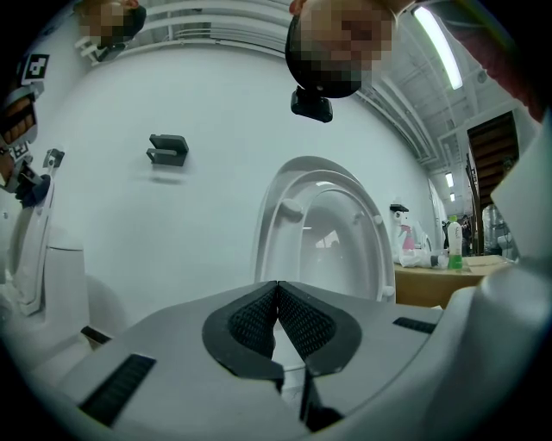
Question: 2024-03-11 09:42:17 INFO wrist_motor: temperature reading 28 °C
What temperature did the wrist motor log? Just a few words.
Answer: 28 °C

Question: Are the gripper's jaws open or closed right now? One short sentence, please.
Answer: The gripper looks closed, with its fingertips meeting.

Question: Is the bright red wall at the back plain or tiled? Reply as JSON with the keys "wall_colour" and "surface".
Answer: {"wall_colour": "white, not bright red", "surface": "plain"}

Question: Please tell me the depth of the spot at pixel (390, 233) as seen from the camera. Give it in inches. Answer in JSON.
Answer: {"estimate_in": 38.1}

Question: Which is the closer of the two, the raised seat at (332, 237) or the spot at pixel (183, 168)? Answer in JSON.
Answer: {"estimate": "raised seat at (332, 237)"}

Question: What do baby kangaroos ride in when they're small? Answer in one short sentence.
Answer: Baby kangaroos ride in their mother's pouch.

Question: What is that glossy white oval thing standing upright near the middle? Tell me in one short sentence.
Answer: It is a toilet's seat and lid, both lifted up.

